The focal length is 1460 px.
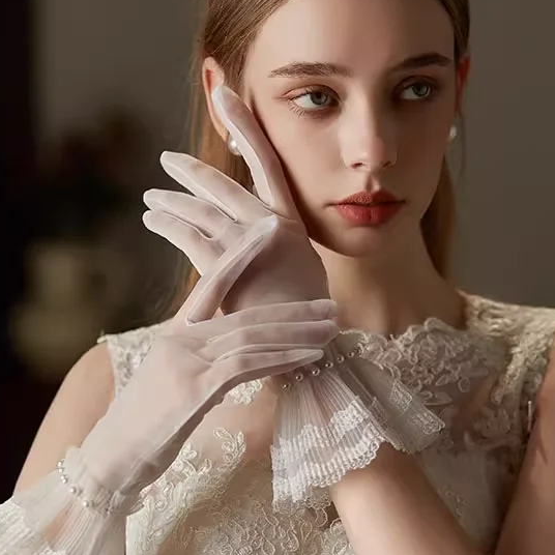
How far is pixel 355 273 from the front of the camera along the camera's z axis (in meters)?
1.32

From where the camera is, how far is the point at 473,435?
1.30 metres

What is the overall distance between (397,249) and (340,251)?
0.45 ft

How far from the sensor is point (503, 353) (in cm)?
135

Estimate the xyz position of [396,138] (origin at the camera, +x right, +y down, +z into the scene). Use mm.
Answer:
(94, -111, 1157)

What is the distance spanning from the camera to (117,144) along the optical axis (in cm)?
307

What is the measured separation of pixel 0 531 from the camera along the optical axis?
3.72 feet

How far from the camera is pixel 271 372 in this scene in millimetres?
1099

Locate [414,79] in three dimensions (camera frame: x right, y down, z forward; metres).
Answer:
(0.11, -0.16, 1.18)

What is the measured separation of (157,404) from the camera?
1.09 meters

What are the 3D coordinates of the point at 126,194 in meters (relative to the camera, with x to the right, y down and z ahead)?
(-0.32, -0.18, 3.08)

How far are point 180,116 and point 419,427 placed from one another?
2.03 m

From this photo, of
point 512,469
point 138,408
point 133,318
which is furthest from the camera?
point 133,318

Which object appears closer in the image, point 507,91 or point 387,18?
point 387,18

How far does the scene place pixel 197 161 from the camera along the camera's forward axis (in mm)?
1185

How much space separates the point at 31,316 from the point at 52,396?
0.19m

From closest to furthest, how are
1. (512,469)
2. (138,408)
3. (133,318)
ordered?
(138,408) < (512,469) < (133,318)

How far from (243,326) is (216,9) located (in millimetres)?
346

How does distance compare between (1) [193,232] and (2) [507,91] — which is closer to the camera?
(1) [193,232]

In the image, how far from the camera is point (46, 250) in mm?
2984

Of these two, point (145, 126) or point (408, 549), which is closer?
point (408, 549)

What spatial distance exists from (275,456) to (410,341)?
0.22 metres

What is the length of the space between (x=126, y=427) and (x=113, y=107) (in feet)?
6.90
